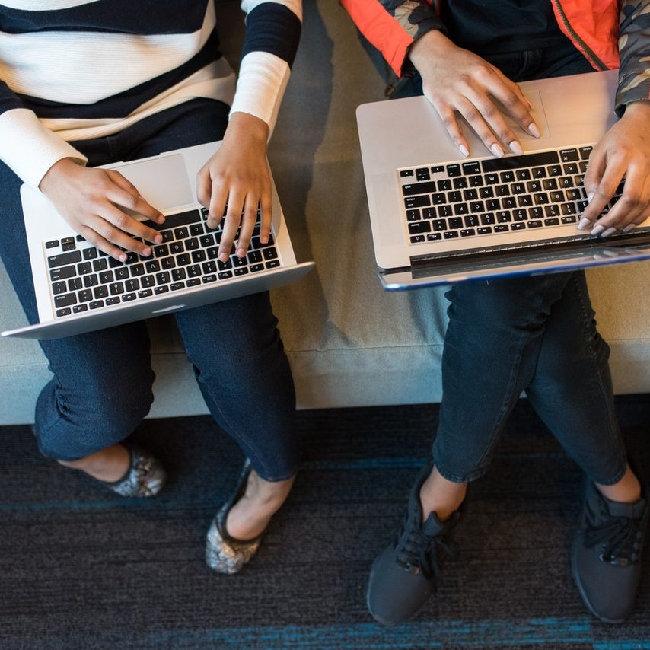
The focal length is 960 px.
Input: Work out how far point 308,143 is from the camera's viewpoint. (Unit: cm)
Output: Roughly 138.9cm from the viewpoint.
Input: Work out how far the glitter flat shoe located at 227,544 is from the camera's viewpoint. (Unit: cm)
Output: Roughly 142.6cm from the viewpoint.
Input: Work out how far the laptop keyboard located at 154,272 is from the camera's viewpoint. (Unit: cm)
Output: Roughly 113.4cm from the viewpoint.
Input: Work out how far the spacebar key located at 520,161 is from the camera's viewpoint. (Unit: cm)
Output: Roughly 114.6cm from the viewpoint.
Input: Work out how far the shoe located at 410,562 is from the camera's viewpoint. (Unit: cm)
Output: Roughly 136.2cm from the viewpoint.
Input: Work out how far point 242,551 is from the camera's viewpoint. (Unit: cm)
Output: Roughly 142.8cm from the viewpoint.
